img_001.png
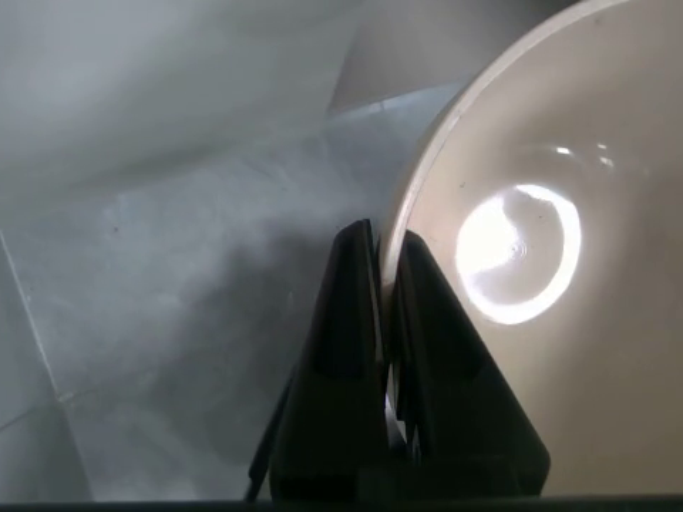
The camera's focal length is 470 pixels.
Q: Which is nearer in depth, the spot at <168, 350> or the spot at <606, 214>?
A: the spot at <606, 214>
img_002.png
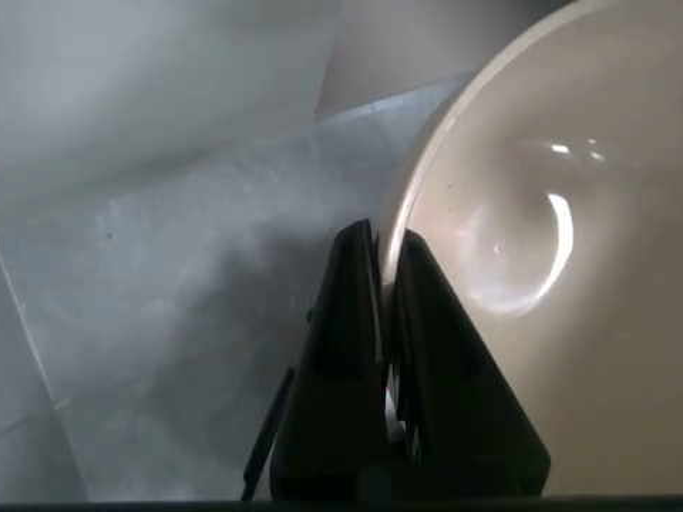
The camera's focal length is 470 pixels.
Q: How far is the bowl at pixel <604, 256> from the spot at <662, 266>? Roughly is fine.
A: 2 cm
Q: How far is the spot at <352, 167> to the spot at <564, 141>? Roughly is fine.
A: 54 cm
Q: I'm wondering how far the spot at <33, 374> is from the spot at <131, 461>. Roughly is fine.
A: 19 cm
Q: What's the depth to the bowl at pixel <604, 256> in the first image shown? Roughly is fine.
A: 16 cm
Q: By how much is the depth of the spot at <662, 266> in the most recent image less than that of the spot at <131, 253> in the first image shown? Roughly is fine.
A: 48 cm
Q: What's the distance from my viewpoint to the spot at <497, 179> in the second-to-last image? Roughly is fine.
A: 15 cm
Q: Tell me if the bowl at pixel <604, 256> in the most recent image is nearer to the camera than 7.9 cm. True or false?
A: false
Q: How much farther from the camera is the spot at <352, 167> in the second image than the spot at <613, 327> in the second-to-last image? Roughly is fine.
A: 53 cm
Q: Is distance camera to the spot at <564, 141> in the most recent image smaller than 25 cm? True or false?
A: true
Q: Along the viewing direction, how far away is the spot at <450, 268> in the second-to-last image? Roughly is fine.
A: 16 cm
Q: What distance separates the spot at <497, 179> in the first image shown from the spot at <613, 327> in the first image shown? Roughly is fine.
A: 7 cm
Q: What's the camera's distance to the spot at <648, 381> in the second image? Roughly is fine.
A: 16 cm
